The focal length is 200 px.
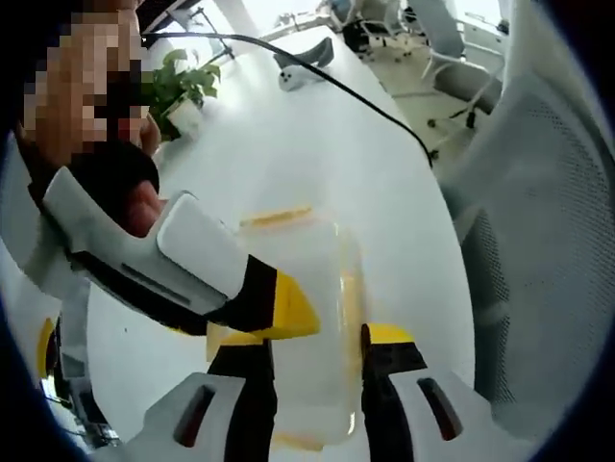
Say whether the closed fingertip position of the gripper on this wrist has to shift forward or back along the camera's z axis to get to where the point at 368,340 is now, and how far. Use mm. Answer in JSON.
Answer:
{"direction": "back", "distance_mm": 41}

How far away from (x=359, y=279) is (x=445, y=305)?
0.089 meters

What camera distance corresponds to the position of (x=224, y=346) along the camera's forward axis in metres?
0.076

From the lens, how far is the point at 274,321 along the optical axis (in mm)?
69

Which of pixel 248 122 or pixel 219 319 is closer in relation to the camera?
pixel 219 319

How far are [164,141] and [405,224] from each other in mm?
657

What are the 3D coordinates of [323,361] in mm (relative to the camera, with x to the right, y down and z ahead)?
(10, 122, 165)

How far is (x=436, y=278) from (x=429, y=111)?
1.672 metres

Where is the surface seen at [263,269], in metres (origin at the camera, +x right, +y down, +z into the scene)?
(-0.018, 0.014, 0.073)

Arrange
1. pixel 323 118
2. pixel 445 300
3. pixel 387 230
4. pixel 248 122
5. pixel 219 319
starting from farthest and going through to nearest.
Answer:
pixel 248 122 > pixel 323 118 > pixel 387 230 > pixel 445 300 > pixel 219 319

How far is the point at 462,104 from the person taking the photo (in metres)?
1.147

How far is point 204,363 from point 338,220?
0.248 metres

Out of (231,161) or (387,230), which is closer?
(387,230)

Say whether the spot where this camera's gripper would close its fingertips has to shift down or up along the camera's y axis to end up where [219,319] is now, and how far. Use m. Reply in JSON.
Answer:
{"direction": "up", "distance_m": 0.019}

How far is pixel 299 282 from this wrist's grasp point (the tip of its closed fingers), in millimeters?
83

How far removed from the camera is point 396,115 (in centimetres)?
26.9

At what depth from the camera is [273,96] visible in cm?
42.2

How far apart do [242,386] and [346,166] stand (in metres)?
0.253

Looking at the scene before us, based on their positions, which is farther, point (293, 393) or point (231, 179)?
point (231, 179)

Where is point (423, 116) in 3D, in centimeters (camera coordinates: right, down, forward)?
(85.0, -88.1, 122.0)

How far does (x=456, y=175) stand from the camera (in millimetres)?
182

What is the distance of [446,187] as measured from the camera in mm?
199

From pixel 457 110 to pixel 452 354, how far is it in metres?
1.844

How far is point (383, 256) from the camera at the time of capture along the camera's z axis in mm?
192

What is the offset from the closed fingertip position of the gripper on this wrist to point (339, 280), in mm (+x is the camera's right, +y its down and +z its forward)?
(29, -3, 71)

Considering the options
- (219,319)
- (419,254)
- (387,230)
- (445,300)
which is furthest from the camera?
(387,230)

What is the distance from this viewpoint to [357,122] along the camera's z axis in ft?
0.934
